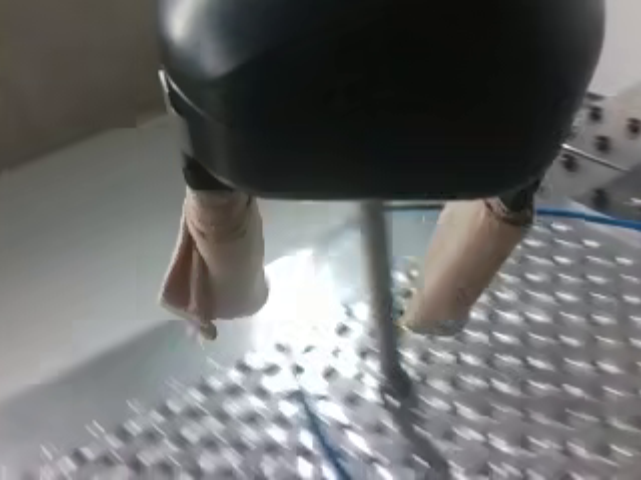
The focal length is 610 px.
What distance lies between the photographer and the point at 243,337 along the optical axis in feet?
1.004

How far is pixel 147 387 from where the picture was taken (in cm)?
28.9

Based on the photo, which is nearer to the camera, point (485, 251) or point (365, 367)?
point (485, 251)

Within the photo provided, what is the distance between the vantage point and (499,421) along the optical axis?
0.795ft

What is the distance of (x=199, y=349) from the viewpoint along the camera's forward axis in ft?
1.000

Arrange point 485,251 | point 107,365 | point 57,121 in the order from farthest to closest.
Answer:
point 57,121
point 107,365
point 485,251

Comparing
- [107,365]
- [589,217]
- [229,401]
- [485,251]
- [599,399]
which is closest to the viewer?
[485,251]

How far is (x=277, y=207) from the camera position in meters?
0.404

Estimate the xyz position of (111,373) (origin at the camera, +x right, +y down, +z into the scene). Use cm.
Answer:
(-10.4, 6.6, 30.1)

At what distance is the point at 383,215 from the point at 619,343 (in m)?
0.131

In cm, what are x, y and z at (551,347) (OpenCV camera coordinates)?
(10.2, 4.7, 26.8)

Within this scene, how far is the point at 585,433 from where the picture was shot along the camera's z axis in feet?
0.760

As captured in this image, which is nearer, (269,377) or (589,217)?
(269,377)

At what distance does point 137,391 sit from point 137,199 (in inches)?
7.79

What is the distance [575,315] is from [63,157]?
44.1cm

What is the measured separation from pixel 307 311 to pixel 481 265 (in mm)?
183

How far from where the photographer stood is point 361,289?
1.055 feet

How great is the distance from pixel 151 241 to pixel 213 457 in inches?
7.32

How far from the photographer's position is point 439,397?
25.7 centimetres

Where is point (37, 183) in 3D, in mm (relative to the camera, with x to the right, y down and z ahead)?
(-234, -47, 503)

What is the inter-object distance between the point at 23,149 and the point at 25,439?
1.194 feet

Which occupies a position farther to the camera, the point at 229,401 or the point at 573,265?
the point at 573,265

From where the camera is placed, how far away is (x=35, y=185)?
1.645ft
